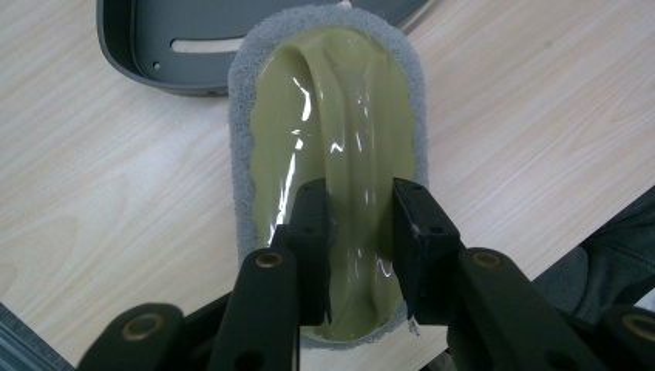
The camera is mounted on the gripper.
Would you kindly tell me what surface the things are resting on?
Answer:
They are on a pale tabletop with a wood-grain pattern.
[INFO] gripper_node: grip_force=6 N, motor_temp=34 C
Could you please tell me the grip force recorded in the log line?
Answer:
The recorded grip force is 6 N.
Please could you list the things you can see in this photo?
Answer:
I can see a sponge with an olive-green handle, part of a dark grey tray, a black gripper, a pale tabletop and some dark fabric.
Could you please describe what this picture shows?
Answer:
A black two-fingered gripper is at an oval grey sponge with a glossy olive-green handle, above a pale wood-grain tabletop with a dark grey tray at the top edge.
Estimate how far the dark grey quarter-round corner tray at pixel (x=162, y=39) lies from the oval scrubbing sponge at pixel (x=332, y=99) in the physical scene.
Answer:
16.5cm
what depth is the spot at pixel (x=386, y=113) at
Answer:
9.9cm
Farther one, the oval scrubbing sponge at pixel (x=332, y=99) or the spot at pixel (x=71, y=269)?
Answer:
the spot at pixel (x=71, y=269)
